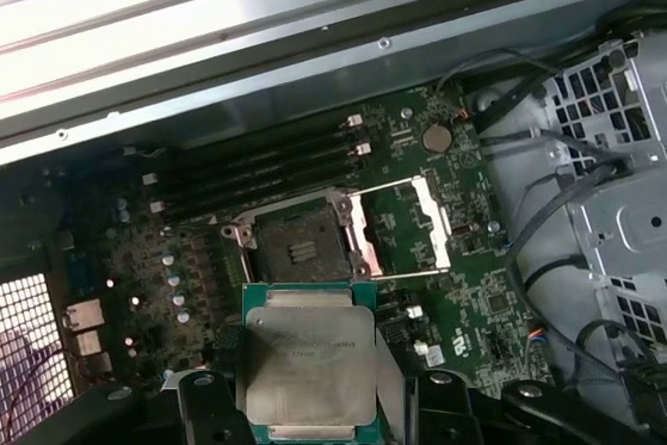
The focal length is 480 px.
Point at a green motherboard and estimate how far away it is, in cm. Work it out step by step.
Position in the image: (371, 189)
Edge pixels: (105, 316), (504, 231)
Size in the image = √((504 - 105)² + (316 - 231)²) = 408 px
True size ≈ 28.3 cm
Distance from the camera = focal length × true size / size in the image = 480 × 28.3 / 408 = 33.3 cm
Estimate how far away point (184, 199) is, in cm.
33.8
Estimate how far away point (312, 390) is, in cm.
15.4
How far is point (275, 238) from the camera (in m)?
0.333
